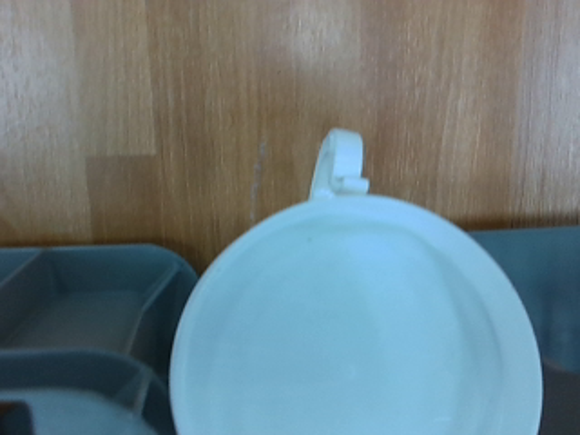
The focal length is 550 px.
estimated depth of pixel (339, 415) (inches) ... 4.1
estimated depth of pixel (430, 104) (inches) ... 8.9
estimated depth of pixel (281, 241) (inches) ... 4.1
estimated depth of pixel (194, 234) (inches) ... 9.1
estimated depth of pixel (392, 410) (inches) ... 4.1
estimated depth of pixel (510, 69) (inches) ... 8.9
